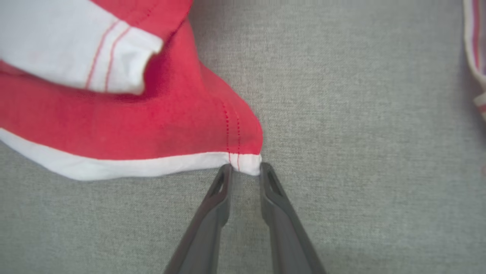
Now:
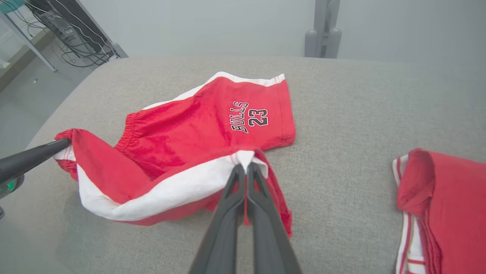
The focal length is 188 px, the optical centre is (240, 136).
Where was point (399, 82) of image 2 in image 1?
out of view
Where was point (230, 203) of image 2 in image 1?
on the gripper
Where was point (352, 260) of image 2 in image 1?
[386, 74]
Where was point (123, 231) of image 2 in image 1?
out of view
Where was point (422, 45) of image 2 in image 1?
out of view
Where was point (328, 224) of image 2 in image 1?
[327, 23]
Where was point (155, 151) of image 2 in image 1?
out of view
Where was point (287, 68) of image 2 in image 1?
out of view
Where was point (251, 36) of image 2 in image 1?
out of view
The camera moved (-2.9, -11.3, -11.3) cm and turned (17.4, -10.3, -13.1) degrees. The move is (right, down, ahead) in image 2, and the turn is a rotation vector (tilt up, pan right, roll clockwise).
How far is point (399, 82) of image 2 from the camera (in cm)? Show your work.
Match in image 1: out of view, so can't triangulate
Depth by eye ≈ 29.7 cm
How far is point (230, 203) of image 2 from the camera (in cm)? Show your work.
Match in image 1: it moves with the camera, so can't triangulate
Depth by eye ≈ 7.3 cm
